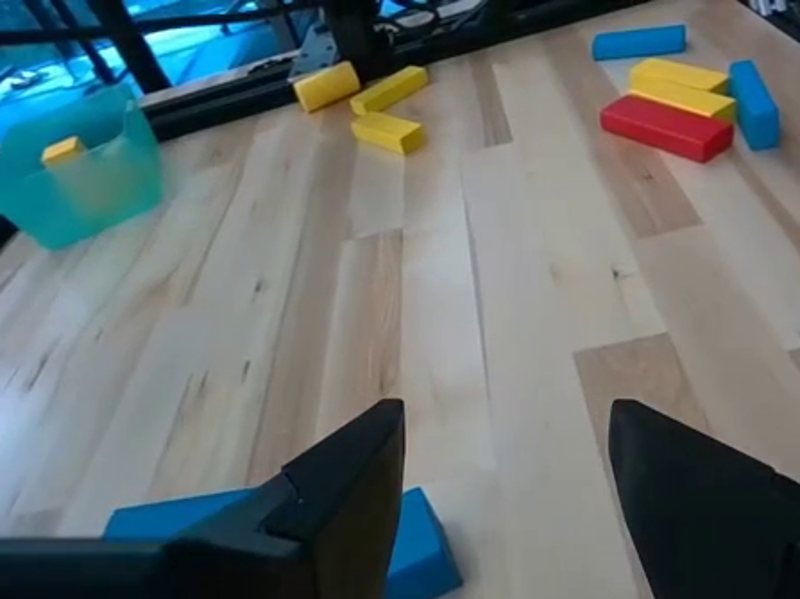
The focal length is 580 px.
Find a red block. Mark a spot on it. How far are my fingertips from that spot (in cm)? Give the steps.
Where the fingertips would meet: pixel (511, 429), depth ≈ 11.0 cm
Red block: pixel (693, 134), depth ≈ 36.2 cm
Ahead = object depth - fingertip depth = 36.2 - 11.0 = 25.2 cm
Right of the fingertips ≈ 13.8 cm
Down from the fingertips ≈ -14.0 cm
Total distance = sqrt(ahead^2 + right^2 + down^2) = sqrt(25.2^2 + 13.8^2 + (-14.0)^2) = 32.0 cm
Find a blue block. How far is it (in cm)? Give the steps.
Pixel: (654, 42)
Edge pixels: (594, 47), (684, 38)
Size in pixels = sqrt((684 - 594)^2 + (47 - 38)^2) = 90 px
True size ≈ 7.4 cm
Depth = focal length * true size / size in pixels = 580 * 7.4 / 90 = 47.7 cm
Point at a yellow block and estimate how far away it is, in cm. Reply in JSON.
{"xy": [383, 131], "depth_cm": 48.3}
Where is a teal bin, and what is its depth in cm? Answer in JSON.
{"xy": [65, 202], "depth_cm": 49.5}
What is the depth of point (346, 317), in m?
0.344
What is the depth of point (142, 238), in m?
0.490
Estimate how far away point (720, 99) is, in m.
0.381
